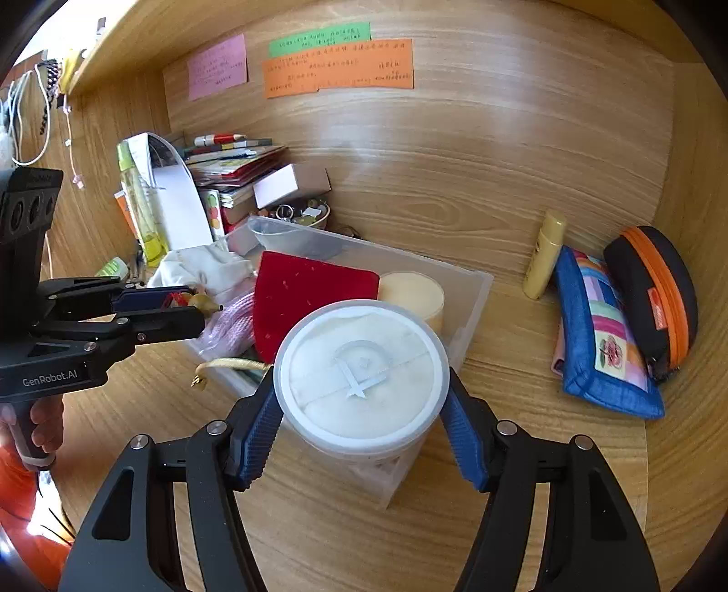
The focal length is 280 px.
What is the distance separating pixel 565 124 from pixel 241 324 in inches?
13.91

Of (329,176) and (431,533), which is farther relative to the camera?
(329,176)

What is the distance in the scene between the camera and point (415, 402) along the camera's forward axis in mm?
88

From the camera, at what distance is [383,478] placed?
9.7 centimetres

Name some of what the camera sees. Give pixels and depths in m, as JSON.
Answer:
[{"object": "round white-lidded jar", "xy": [361, 371], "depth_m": 0.097}]

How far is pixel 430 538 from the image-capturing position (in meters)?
0.125

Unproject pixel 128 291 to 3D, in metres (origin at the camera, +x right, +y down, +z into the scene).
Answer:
(-0.147, -0.007, 0.135)

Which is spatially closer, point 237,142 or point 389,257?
point 389,257

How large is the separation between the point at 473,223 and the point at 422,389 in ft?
0.917

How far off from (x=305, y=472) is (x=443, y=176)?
32.1 centimetres

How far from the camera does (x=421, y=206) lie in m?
0.329

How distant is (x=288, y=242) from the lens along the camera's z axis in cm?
30.1

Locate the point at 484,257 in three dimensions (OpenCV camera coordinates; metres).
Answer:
(0.159, -0.058, 0.331)

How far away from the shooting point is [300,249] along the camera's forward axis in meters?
0.294

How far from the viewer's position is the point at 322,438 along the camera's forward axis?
0.082 meters

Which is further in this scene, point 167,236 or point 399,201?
point 167,236

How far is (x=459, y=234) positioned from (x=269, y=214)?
0.788ft

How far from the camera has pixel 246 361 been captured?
0.476 feet
